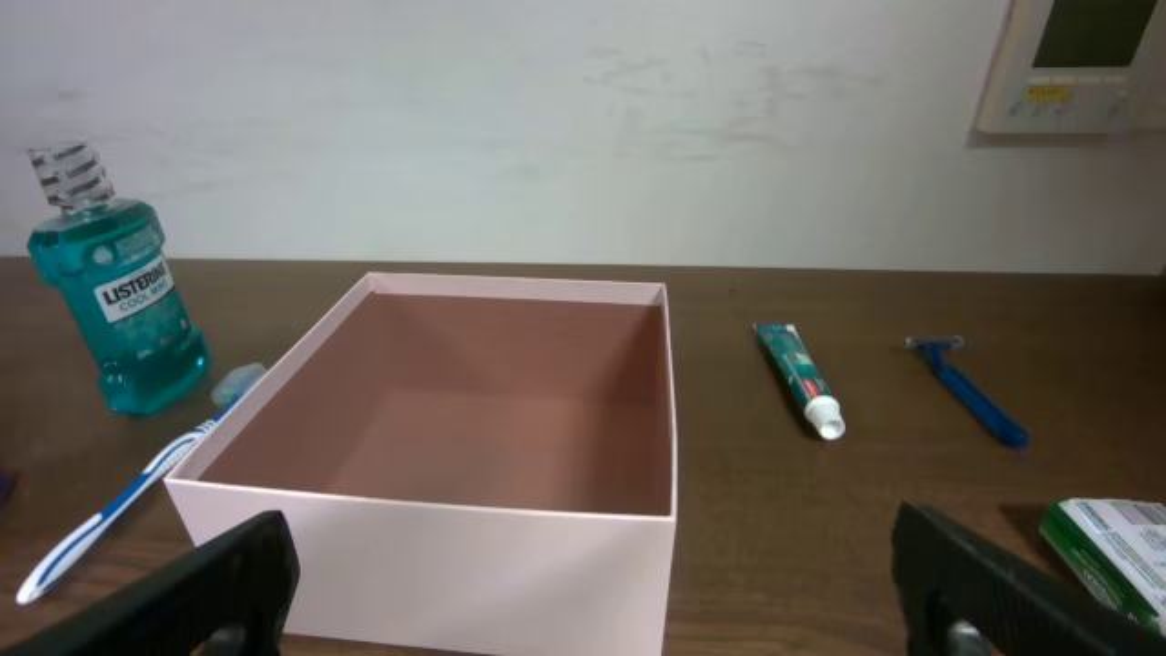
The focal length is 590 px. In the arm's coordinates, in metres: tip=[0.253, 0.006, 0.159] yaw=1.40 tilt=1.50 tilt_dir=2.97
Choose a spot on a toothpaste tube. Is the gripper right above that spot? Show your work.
Toothpaste tube: pixel (820, 407)
Going straight down, the gripper lands: below the picture
Gap right in the picture ≈ 0.154 m
Gap up in the picture ≈ 0.242 m
Picture right, in the arm's axes = (cos(yaw), sin(yaw)) = (cos(1.40), sin(1.40)) = (0.170, 0.985)
Picture up, in the arm's axes = (-sin(yaw), cos(yaw)) = (-0.985, 0.170)
Move = gap right × picture right + gap up × picture up = 0.154 × (0.170, 0.985) + 0.242 × (-0.985, 0.170) = (-0.212, 0.193) m
Target = tip + move = (0.253, 0.006) + (-0.212, 0.193) = (0.041, 0.199) m
Length of the move = √((-0.212)² + 0.193²) = 0.287 m
Lined up (within 0.02 m)? 0.287 ≥ 0.02, so no
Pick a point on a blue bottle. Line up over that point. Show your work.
Blue bottle: pixel (95, 246)
Going straight down, the gripper lands: below the picture
Gap right in the picture ≈ -0.297 m
Gap up in the picture ≈ 0.268 m
Picture right, in the arm's axes = (cos(yaw), sin(yaw)) = (cos(1.40), sin(1.40)) = (0.170, 0.985)
Picture up, in the arm's axes = (-sin(yaw), cos(yaw)) = (-0.985, 0.170)
Move = gap right × picture right + gap up × picture up = -0.297 × (0.170, 0.985) + 0.268 × (-0.985, 0.170) = (-0.314, -0.247) m
Target = tip + move = (0.253, 0.006) + (-0.314, -0.247) = (-0.061, -0.241) m
Length of the move = √((-0.314)² + (-0.247)²) = 0.400 m
Lined up to begin with (within 0.02 m)? 0.400 ≥ 0.02, so no
